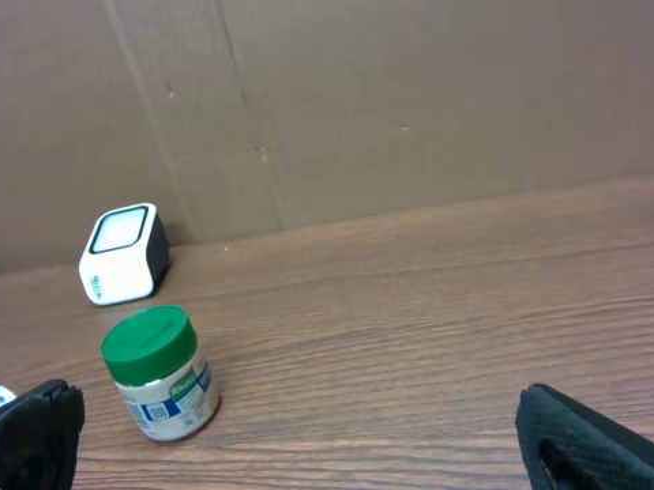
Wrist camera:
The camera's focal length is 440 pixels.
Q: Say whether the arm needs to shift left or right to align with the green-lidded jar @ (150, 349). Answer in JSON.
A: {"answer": "left"}
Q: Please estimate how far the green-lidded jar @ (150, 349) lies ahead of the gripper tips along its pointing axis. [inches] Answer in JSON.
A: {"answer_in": 6.9}
